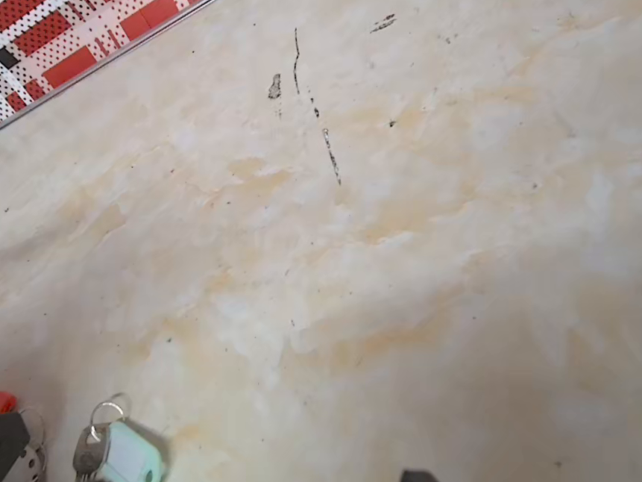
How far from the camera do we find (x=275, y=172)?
11.24 inches

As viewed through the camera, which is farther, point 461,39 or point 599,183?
point 461,39

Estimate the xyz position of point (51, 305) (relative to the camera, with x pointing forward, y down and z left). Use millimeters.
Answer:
(312, 40, 180)

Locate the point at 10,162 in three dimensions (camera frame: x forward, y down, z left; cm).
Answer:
(44.6, -7.1, 30.1)

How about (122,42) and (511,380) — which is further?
(122,42)

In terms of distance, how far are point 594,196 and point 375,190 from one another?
89 millimetres

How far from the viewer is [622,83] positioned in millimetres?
227

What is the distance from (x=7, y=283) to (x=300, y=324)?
0.831ft

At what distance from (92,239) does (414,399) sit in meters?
0.242

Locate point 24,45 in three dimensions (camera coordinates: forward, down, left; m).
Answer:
(0.506, -0.201, 0.327)

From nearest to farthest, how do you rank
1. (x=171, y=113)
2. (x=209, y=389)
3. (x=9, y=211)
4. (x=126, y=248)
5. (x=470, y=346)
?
(x=470, y=346), (x=209, y=389), (x=126, y=248), (x=171, y=113), (x=9, y=211)

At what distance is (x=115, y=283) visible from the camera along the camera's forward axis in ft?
0.973

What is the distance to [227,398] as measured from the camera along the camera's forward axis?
0.225 metres

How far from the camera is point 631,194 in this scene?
0.202 meters

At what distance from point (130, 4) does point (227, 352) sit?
0.410 m

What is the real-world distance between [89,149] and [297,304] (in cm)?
25.8

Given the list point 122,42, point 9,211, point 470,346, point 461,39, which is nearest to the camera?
point 470,346

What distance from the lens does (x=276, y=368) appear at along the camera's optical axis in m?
0.223

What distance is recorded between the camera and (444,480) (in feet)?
0.583

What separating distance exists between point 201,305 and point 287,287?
5.0 cm

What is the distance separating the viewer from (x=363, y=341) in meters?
0.214

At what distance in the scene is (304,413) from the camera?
208mm
